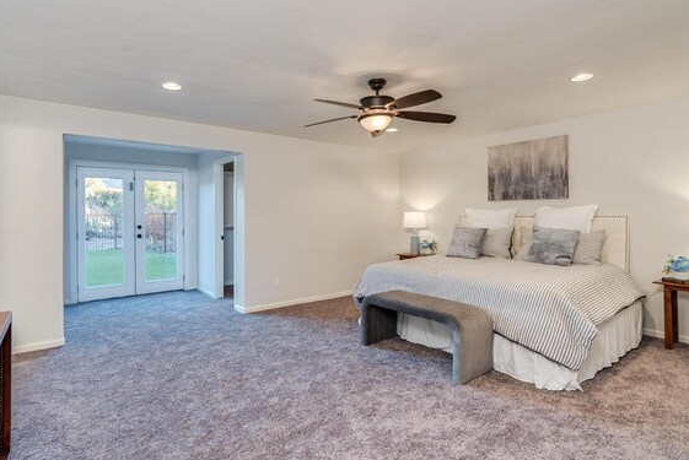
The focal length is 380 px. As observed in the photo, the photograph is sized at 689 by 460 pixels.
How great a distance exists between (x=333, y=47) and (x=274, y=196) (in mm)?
2816

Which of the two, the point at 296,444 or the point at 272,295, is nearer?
the point at 296,444

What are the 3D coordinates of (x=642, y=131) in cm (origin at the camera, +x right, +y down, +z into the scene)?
(297, -98, 392)

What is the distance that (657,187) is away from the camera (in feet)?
12.7

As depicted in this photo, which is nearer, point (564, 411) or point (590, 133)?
point (564, 411)

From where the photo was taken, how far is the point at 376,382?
111 inches

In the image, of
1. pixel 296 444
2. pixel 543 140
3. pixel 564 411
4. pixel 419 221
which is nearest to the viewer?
pixel 296 444

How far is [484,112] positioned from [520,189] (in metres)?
1.31

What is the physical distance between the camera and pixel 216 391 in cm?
263

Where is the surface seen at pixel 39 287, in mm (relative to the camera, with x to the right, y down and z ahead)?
(-2879, 545, 3444)

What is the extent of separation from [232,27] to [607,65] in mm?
2635

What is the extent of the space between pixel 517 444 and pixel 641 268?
292cm

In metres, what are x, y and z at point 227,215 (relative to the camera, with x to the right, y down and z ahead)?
(-1.95, -0.24, 6.22)

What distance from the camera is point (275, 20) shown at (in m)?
2.09

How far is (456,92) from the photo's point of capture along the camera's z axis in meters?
3.35

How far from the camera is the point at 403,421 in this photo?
230cm

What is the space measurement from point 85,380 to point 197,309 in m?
2.15

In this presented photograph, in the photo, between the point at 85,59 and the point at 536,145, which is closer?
the point at 85,59

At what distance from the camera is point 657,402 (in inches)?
100

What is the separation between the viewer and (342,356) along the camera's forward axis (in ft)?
10.9

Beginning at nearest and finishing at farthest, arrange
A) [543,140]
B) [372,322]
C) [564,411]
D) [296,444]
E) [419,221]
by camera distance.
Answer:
[296,444] → [564,411] → [372,322] → [543,140] → [419,221]

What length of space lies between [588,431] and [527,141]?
347cm

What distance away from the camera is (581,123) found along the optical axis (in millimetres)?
4320
